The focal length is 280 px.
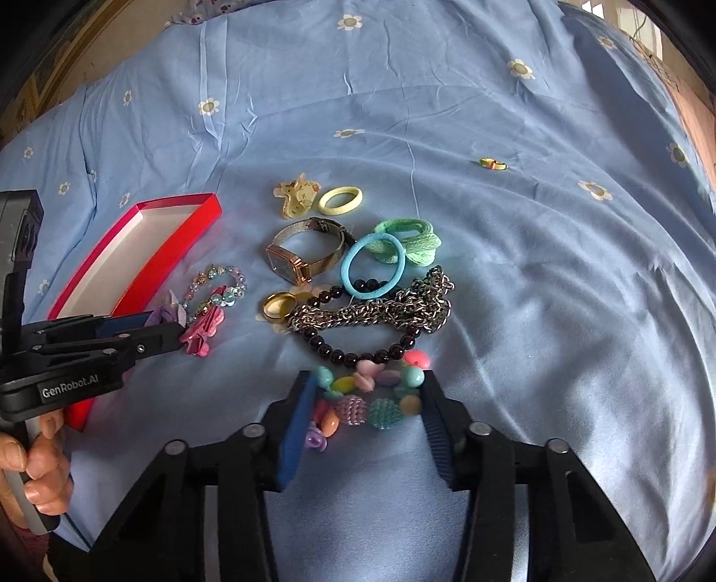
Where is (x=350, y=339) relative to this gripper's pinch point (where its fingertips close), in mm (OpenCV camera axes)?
(-8, -20, 16)

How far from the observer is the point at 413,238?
15.6 centimetres

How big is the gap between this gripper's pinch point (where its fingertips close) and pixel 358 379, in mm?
12

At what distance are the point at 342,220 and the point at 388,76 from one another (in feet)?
1.16

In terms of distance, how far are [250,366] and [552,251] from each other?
0.20m

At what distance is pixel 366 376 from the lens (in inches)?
4.77

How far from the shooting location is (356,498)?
3.35 inches

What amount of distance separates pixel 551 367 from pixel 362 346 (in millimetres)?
97

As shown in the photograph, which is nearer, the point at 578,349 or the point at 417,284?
the point at 578,349

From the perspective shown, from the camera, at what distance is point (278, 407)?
0.286 ft

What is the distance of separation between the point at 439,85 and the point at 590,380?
46.3cm

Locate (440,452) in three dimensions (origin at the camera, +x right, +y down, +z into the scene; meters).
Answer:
(0.025, 0.047, 0.078)

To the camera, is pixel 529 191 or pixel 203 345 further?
pixel 529 191

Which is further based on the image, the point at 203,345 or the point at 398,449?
the point at 203,345

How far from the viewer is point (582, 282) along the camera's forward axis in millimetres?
134

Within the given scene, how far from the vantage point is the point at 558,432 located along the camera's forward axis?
3.35 inches

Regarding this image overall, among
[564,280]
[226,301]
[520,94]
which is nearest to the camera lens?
[564,280]

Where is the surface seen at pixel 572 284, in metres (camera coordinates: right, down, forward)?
(0.130, -0.014, 0.135)

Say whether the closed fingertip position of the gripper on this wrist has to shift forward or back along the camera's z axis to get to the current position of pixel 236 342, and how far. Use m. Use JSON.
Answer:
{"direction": "forward", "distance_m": 0.024}

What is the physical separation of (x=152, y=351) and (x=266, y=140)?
41.7 cm

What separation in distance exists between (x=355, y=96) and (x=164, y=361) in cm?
46.8

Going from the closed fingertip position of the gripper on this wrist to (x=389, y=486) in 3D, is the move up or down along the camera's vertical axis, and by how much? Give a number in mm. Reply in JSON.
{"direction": "down", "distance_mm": 30}

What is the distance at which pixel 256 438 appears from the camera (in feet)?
0.23

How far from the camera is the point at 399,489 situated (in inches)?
3.37

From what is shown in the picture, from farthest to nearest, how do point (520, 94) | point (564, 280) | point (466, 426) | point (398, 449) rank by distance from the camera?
point (520, 94)
point (564, 280)
point (398, 449)
point (466, 426)

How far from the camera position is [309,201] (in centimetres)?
22.8

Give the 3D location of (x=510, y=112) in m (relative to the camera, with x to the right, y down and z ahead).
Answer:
(0.228, -0.303, 0.302)
